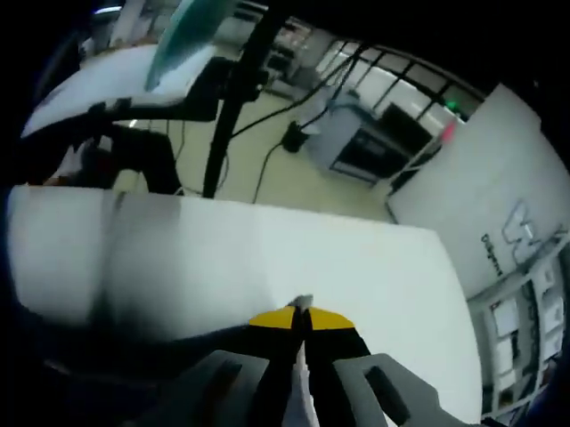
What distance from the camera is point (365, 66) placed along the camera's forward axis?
10.236 ft

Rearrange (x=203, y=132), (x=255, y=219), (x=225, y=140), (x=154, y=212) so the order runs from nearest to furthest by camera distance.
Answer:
(x=154, y=212) → (x=255, y=219) → (x=225, y=140) → (x=203, y=132)

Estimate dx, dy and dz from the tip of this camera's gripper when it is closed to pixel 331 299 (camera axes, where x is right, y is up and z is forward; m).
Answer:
(0.030, -0.036, 0.080)

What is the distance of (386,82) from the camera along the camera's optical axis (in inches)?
109.81

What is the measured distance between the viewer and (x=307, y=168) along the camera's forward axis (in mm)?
1953

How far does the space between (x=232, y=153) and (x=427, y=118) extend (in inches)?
119.53

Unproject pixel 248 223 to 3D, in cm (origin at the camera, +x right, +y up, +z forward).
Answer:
(-5.6, -0.2, 21.5)

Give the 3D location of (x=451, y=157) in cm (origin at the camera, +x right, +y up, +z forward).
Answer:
(178.2, 74.3, 155.1)

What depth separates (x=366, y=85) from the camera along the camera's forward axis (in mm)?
3215

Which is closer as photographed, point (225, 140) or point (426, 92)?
point (225, 140)

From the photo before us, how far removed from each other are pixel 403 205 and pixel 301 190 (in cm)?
142.2

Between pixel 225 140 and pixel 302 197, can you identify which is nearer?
pixel 225 140

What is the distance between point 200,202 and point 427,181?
7.909ft

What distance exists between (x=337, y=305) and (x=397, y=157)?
216.0 cm

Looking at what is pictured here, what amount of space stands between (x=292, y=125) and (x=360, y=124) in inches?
27.13

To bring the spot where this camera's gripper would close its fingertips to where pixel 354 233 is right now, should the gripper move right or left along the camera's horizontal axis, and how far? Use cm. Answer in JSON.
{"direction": "right", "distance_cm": 8.6}

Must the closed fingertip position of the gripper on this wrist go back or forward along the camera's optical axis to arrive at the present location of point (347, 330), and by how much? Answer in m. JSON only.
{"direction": "back", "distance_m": 0.052}

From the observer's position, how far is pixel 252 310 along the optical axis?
15.9cm

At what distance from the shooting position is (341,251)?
0.265 m

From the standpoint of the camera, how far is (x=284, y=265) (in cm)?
20.6

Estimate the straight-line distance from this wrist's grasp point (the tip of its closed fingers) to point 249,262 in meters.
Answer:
0.085

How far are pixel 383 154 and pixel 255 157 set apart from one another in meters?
1.336

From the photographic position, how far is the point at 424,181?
6.196 feet

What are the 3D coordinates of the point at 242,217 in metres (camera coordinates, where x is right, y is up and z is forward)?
(-0.063, 0.005, 0.215)

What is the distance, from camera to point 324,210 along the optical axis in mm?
1676

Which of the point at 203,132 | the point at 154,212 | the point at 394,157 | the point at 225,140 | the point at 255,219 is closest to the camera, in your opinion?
the point at 154,212
